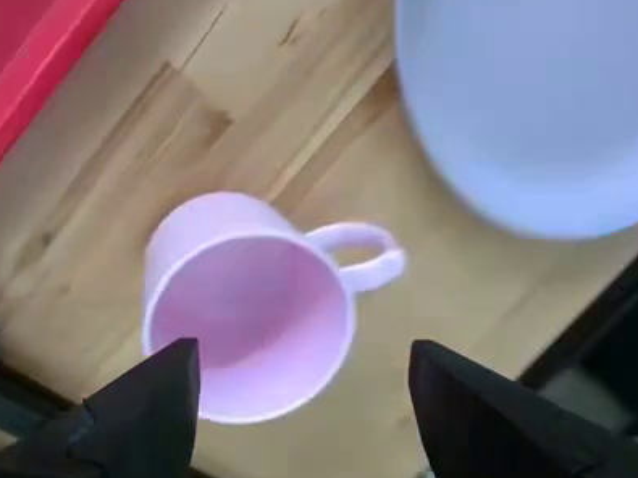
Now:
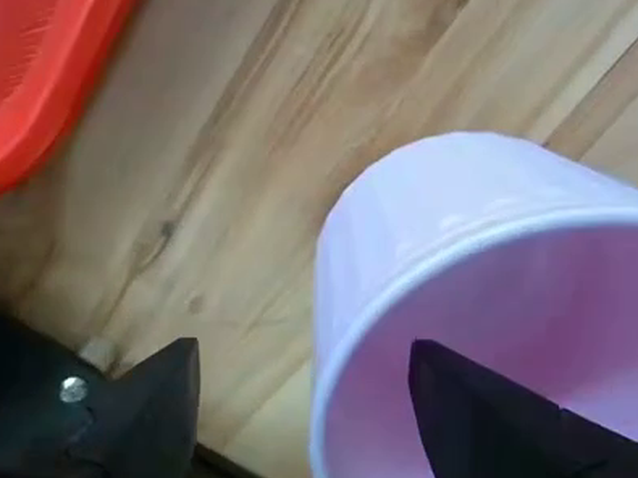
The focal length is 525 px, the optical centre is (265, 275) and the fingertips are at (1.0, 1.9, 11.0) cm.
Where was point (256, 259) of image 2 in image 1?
[106, 259]
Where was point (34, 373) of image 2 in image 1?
out of view
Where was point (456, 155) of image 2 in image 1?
[222, 205]
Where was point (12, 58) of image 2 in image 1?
out of view
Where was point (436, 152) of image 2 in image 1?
[209, 202]
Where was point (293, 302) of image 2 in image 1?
[129, 288]
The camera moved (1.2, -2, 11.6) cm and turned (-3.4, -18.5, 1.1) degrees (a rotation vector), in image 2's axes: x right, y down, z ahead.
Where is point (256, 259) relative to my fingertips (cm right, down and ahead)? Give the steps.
In image 1: (106, 259)
Lens distortion: small
With the camera's turn undone = (106, 259) rotated by (3.4, 18.5, -1.1) degrees = (279, 230)
Parallax in y = 230 − 259 = -29 px
Pixels from centre = 230 − 275 = -45 px
Depth = (focal length × move down − pixels from centre × move ahead) ÷ parallax = (525 × (-2) − (-45) × 11.6) ÷ (-29) = (-1050 − (-522)) ÷ (-29) = -528 ÷ (-29) = 18.2 cm
Right of the camera = (x − centre x) × depth ÷ focal length = (256 − 265) × 18.2 ÷ 525 = -0.3 cm
Down from the camera = (y − centre y) × depth ÷ focal length = (259 − 275) × 18.2 ÷ 525 = -0.6 cm
Offset = (right, down, depth) − fingertips = (-0.3, -0.6, 18.2) − (1.0, 1.9, 11.0) = (-1.3, -2.5, 7.2) cm
Would the fingertips close on that exact spot? no
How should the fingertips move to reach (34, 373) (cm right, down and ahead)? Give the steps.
In image 1: out of view, so can't triangulate
Estimated depth ≈ 18.5 cm
Right of the camera = (x − centre x) × depth ÷ focal length = (34 − 265) × 18.5 ÷ 525 = -8.1 cm
Down from the camera = (y − centre y) × depth ÷ focal length = (373 − 275) × 18.5 ÷ 525 = 3.5 cm
Offset = (right, down, depth) − fingertips = (-8.1, 3.5, 18.5) − (1.0, 1.9, 11.0) = (-9.1, 1.6, 7.5) cm
Would the fingertips close on that exact spot? no
